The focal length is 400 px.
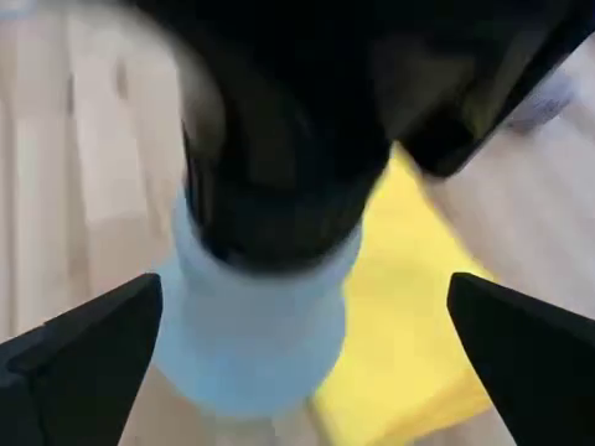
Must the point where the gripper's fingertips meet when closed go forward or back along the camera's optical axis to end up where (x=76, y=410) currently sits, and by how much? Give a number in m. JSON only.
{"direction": "back", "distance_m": 0.045}

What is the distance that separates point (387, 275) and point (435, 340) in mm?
52

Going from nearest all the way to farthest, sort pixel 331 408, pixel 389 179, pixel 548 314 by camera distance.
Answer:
pixel 548 314, pixel 331 408, pixel 389 179

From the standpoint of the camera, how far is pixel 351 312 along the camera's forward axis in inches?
10.72

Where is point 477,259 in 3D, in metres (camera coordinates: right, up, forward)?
(0.137, -0.028, 0.314)

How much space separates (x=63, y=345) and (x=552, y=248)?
0.362 m

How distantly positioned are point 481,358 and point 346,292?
0.184 meters

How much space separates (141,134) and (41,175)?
0.262 feet

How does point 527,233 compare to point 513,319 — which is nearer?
point 513,319

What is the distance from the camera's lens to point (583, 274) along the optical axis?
325 millimetres

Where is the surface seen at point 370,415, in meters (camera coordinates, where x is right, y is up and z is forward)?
(0.043, -0.115, 0.241)

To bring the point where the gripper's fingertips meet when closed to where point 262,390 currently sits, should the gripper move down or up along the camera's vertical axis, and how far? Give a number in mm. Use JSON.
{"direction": "down", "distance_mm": 50}

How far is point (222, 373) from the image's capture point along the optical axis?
163mm

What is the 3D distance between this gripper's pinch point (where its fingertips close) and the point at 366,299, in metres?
0.178

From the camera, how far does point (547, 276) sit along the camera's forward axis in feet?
1.041

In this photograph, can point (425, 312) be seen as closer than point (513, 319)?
No

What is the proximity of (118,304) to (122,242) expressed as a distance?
210 mm

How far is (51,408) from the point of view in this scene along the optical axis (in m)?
0.058

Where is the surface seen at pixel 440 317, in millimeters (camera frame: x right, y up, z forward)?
(98, -65, 282)

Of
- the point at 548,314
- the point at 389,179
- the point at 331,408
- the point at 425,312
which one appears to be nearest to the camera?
the point at 548,314

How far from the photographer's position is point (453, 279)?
0.364 ft

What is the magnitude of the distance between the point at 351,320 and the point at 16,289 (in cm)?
21.5

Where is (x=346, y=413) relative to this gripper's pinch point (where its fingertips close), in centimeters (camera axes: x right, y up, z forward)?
(2.5, -9.4, 13.0)

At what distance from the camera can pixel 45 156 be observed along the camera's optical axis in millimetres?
292

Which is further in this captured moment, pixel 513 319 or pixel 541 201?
pixel 541 201

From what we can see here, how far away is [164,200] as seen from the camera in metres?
0.291

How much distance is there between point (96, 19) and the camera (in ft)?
1.230
